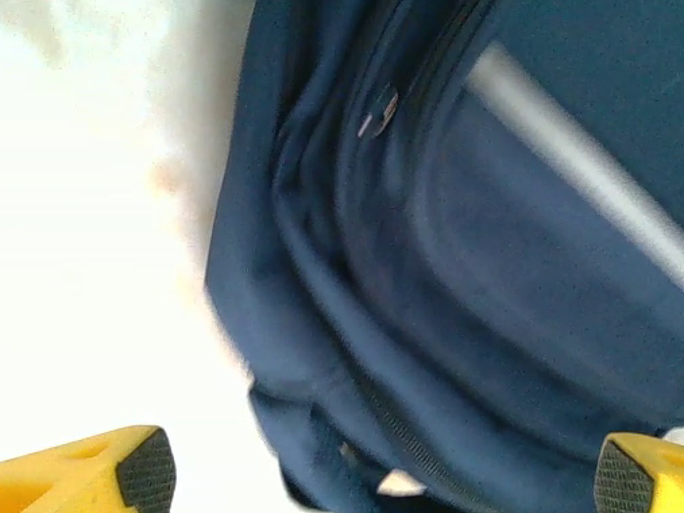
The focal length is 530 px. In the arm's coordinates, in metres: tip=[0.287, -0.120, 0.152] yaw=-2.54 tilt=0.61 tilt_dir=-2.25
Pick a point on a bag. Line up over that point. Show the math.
Bag: pixel (538, 204)
Where the gripper would land: (181, 262)
Offset right in the image ≈ 0.101 m
Offset up in the image ≈ 0.027 m
Image right, in the arm's axes = (cos(yaw), sin(yaw)) = (cos(-2.54), sin(-2.54)) = (-0.824, -0.566)
Image up, in the arm's axes = (-sin(yaw), cos(yaw)) = (0.566, -0.824)
Move = offset right · image right + offset up · image up = 0.101 · (-0.824, -0.566) + 0.027 · (0.566, -0.824) = (-0.068, -0.079) m
New position = tip + move = (0.287, -0.120) + (-0.068, -0.079) = (0.219, -0.199) m
Distance to move = √((-0.068)² + (-0.079)²) = 0.104 m
Lined up before the move (within 0.02 m)? 0.104 ≥ 0.02, so no
